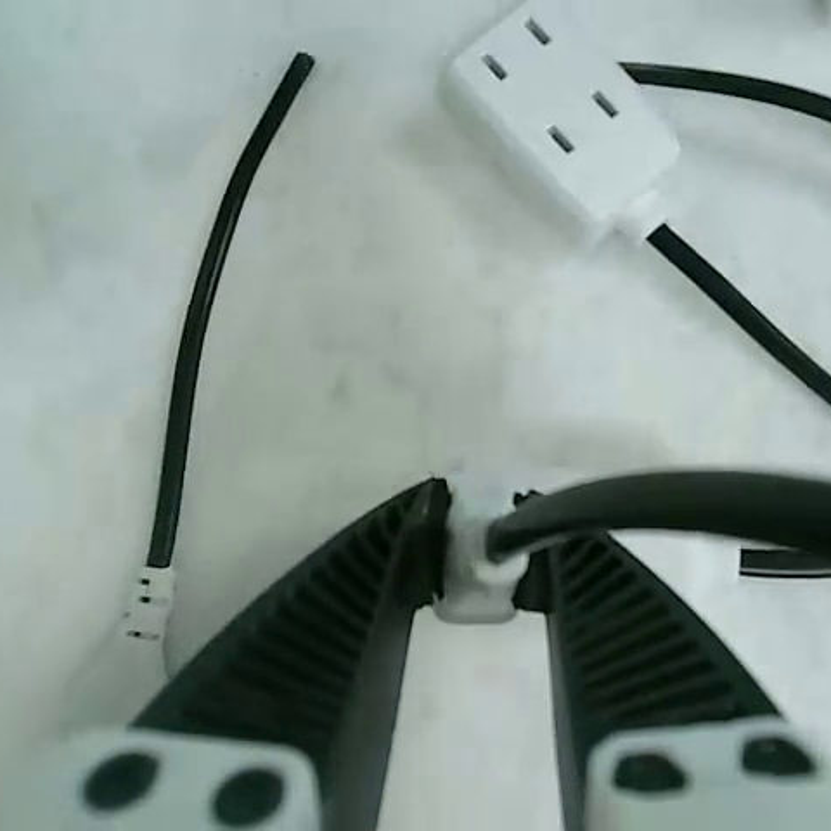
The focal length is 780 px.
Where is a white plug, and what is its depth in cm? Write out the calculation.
Location: (568, 122)
Endpoints: (483, 37), (662, 215)
Size in pixels = sqrt((662 - 483)^2 + (215 - 37)^2) = 252 px
True size: about 5.5 cm
Distance = focal length * true size / size in pixels = 780 * 5.5 / 252 = 17.0 cm
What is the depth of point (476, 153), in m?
0.194
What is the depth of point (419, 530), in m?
0.121
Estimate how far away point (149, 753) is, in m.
0.075
